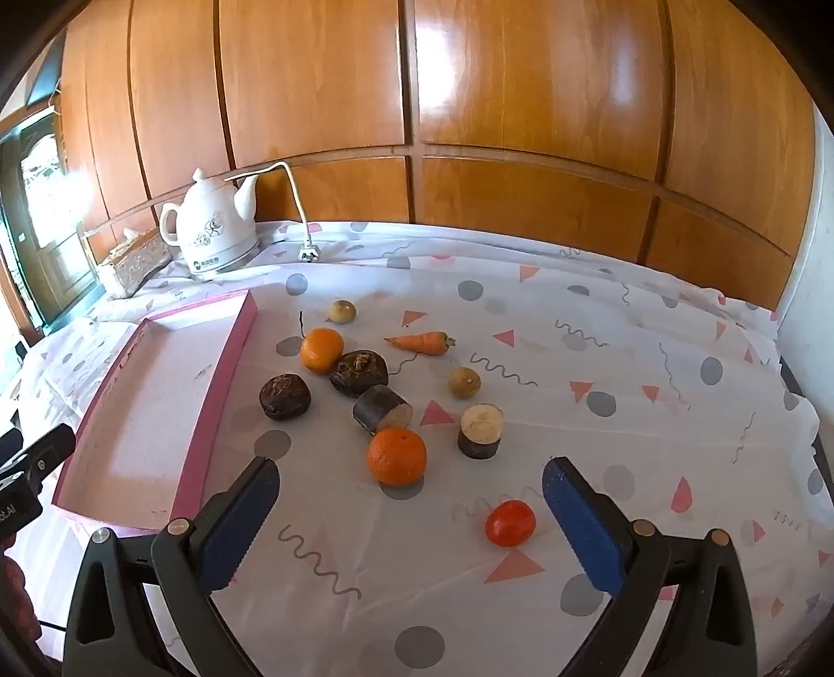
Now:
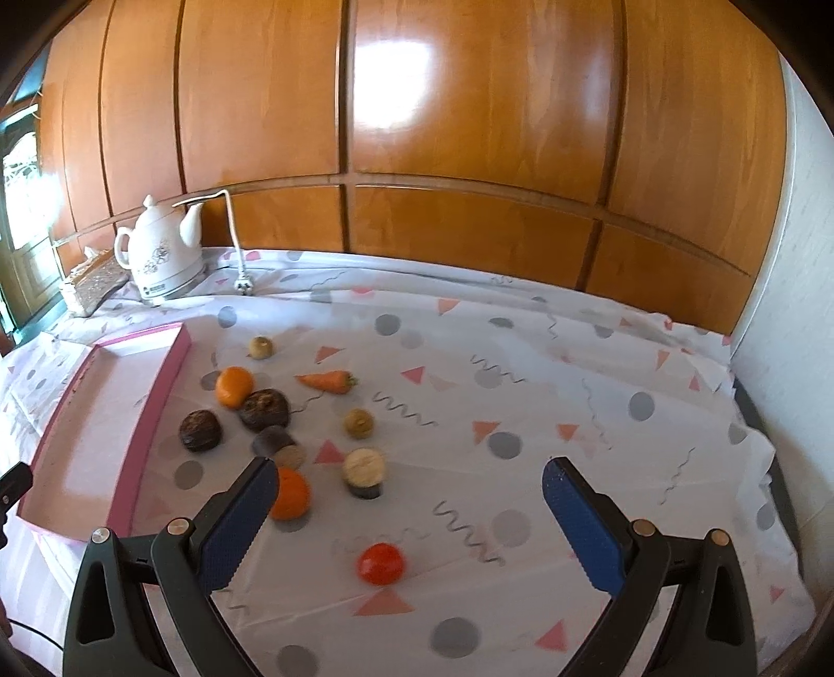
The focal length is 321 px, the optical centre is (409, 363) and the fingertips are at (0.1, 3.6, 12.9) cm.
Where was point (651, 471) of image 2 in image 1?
[723, 432]
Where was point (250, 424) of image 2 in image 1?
[346, 386]
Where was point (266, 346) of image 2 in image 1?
[348, 309]
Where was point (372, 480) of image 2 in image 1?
[493, 436]
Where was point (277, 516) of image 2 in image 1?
[389, 481]
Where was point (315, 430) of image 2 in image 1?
[416, 391]
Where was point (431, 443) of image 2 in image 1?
[535, 402]
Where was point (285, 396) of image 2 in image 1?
[380, 356]
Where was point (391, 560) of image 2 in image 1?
[522, 518]
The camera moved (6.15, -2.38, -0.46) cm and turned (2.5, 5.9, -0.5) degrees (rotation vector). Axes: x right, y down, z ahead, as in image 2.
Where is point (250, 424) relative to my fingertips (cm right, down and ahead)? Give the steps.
Same point in image 1: (346, 386)
Lens distortion: too large to triangulate
Estimated depth ≈ 25.3 cm
Right of the camera ≈ -13.9 cm
Down from the camera ≈ 5.3 cm
From the fingertips = (right, down, depth) - fingertips = (-13.9, 5.3, 25.3) - (0.1, 3.6, 12.9) = (-14.0, 1.7, 12.4) cm
If I closed now, would that point be between the fingertips? no
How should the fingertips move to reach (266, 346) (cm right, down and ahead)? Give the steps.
Same point in image 1: (348, 309)
Lens distortion: too large to triangulate
Estimated depth ≈ 33.1 cm
Right of the camera ≈ -15.9 cm
Down from the camera ≈ -1.8 cm
From the fingertips = (right, down, depth) - fingertips = (-15.9, -1.8, 33.1) - (0.1, 3.6, 12.9) = (-16.0, -5.4, 20.2) cm
If I closed now, would that point be between the fingertips? no
